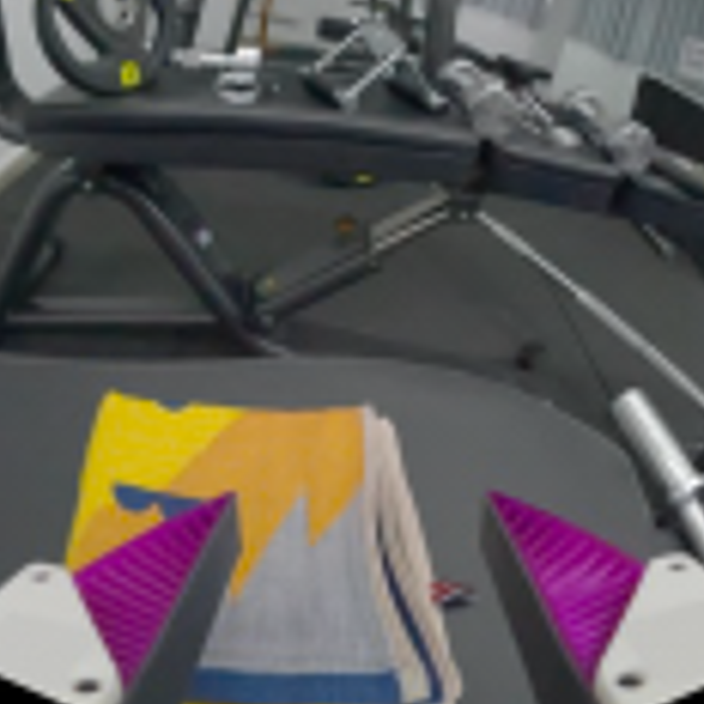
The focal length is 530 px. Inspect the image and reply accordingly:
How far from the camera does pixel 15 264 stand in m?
0.86

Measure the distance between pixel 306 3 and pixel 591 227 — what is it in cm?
310.7

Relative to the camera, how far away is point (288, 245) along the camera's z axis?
152.0cm

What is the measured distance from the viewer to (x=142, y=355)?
3.349ft

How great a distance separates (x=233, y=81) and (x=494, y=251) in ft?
4.24

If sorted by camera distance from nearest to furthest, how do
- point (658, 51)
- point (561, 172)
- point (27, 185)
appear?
1. point (561, 172)
2. point (27, 185)
3. point (658, 51)

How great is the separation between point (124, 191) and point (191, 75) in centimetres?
21.4

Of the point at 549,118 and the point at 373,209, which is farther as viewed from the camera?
the point at 373,209

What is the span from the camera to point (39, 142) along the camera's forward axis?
609 mm

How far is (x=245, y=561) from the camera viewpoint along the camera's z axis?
257 mm

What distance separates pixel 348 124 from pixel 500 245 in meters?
1.28

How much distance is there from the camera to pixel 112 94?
598 mm

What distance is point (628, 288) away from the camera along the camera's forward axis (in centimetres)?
179.0

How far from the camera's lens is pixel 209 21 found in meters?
3.28

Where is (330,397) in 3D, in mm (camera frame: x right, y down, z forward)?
(-14, 31, 358)

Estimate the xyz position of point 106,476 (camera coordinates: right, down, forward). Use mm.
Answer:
(-134, 71, 264)

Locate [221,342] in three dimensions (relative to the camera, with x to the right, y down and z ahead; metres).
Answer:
(-0.266, -0.016, 1.066)

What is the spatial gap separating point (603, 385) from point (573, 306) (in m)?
0.36

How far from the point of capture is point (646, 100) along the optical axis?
8.133 feet

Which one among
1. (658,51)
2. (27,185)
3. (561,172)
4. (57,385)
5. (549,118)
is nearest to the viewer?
(57,385)

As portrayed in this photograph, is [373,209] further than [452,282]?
Yes

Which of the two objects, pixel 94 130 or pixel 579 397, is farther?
pixel 579 397

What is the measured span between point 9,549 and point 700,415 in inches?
61.45
